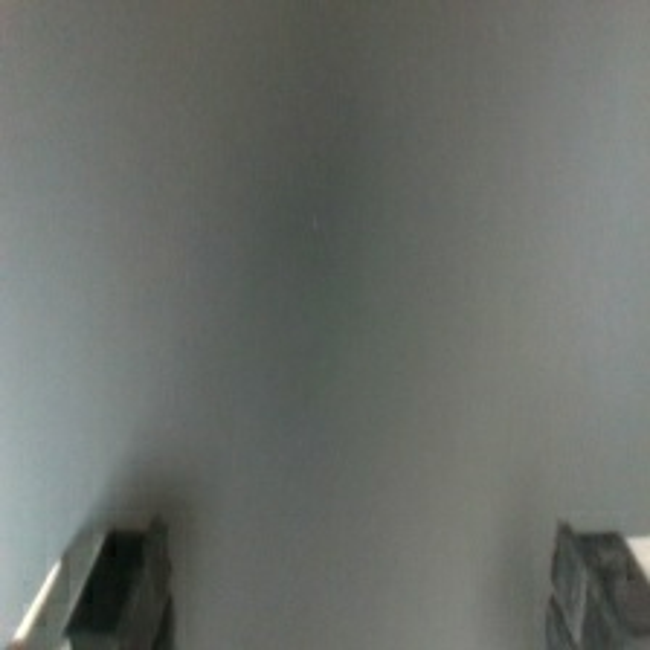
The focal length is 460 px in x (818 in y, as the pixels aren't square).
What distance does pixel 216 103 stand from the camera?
0.142m

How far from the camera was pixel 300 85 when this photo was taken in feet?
0.464

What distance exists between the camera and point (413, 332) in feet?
0.503

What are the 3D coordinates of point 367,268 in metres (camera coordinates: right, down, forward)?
(0.012, -0.010, 0.150)

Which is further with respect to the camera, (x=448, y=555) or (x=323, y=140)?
(x=448, y=555)

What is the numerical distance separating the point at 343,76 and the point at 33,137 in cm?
9.7

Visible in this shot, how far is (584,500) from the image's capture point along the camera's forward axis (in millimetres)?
163

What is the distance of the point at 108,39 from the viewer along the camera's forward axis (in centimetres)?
13.9

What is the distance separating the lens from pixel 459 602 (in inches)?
6.62

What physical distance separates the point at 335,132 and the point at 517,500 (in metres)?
0.097

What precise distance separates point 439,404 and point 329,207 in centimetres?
5.4

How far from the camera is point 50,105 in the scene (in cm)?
14.1

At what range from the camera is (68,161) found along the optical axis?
14.4cm

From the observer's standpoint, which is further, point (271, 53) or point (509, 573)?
point (509, 573)

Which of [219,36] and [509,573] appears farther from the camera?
[509,573]

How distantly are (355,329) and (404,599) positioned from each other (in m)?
0.060

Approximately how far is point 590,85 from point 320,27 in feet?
0.277

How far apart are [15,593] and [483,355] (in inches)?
6.74

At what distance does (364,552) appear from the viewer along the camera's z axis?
165 millimetres

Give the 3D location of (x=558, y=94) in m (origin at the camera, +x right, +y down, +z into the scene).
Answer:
(0.071, -0.039, 0.143)

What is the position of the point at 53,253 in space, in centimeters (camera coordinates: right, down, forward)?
(-8.9, -1.2, 14.8)
